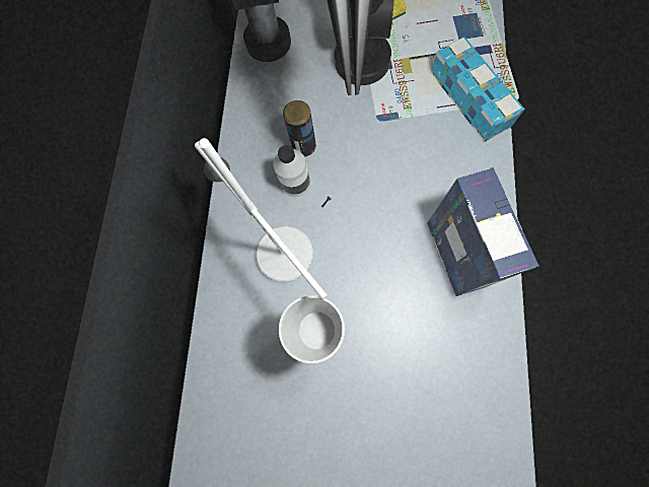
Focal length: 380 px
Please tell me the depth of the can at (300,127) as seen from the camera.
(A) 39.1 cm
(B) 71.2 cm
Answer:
B
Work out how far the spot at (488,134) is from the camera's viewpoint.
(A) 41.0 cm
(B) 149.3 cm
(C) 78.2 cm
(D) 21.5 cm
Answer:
C
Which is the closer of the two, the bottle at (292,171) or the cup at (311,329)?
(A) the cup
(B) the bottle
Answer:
A
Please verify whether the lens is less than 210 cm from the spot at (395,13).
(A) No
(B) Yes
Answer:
B
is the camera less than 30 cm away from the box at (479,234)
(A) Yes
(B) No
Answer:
B
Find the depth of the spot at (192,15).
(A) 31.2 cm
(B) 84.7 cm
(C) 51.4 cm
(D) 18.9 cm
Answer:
B
